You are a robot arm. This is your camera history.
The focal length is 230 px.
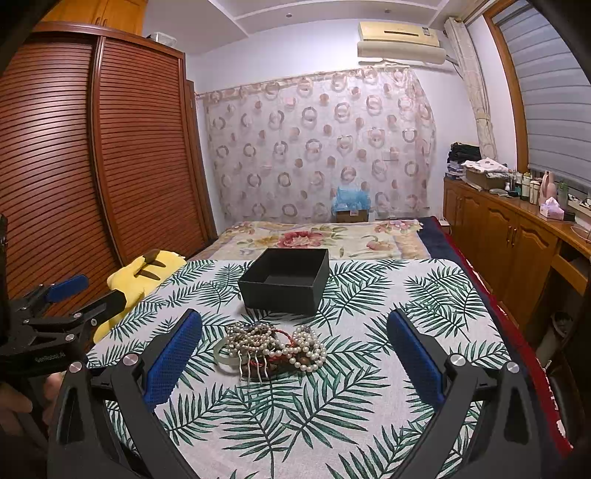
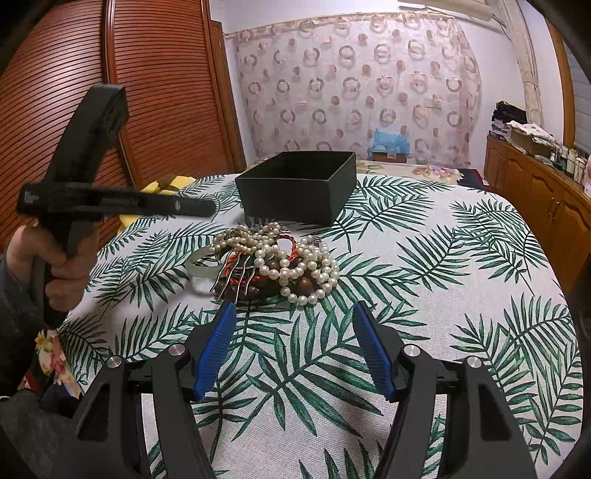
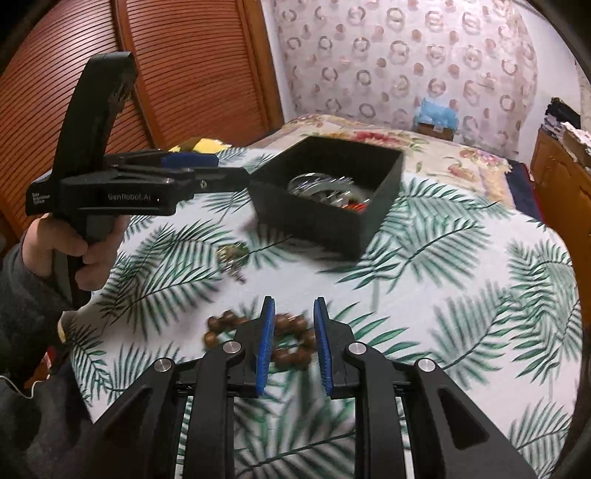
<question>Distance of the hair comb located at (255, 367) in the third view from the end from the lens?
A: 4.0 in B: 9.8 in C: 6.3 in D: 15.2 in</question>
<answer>B</answer>
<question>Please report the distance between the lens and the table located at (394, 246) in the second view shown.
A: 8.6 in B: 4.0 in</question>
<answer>A</answer>
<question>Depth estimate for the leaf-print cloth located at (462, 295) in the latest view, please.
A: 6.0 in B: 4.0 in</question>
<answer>A</answer>
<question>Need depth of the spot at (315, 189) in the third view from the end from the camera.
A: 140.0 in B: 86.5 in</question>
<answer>B</answer>
